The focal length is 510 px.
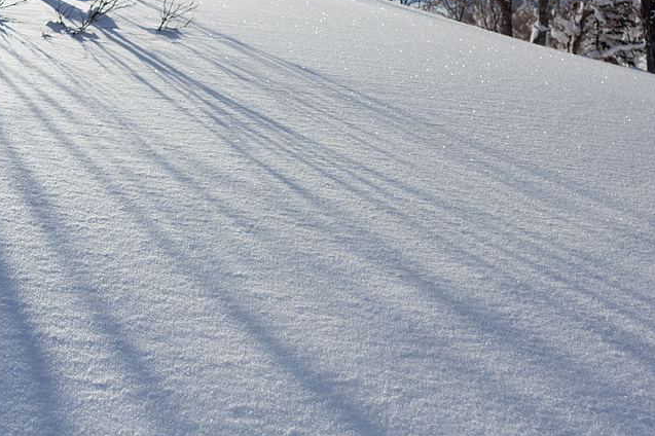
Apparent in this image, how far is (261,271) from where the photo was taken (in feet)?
5.11

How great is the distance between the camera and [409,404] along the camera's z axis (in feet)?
4.01

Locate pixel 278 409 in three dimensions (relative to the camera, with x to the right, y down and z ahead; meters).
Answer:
(-0.11, 0.43, 1.18)

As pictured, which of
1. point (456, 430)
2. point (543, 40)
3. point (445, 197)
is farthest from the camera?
point (543, 40)

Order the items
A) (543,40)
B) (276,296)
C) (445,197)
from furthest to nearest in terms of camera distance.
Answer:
(543,40) → (445,197) → (276,296)

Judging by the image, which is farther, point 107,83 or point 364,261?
point 107,83

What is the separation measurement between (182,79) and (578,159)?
2.14 m

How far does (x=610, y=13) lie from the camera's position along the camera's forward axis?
12458 millimetres

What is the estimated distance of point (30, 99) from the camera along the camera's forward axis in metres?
2.38

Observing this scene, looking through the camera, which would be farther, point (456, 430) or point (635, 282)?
point (635, 282)

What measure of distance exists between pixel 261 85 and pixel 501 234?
1.72 m

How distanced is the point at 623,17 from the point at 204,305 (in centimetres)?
1462

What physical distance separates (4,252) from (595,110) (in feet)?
10.2

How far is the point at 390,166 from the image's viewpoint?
2.24m

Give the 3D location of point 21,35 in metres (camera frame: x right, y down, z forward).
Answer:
(-1.88, -1.13, 3.21)

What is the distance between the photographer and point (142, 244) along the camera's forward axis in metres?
1.60

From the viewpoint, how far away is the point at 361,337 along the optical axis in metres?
1.37

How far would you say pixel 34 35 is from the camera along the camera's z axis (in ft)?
10.7

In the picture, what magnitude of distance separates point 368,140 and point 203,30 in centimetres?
209

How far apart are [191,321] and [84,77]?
1.92 meters

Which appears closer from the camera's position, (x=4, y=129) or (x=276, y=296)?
(x=276, y=296)

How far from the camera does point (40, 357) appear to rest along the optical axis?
1.22 metres

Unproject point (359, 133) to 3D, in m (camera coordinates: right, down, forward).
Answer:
(0.16, -0.42, 2.51)
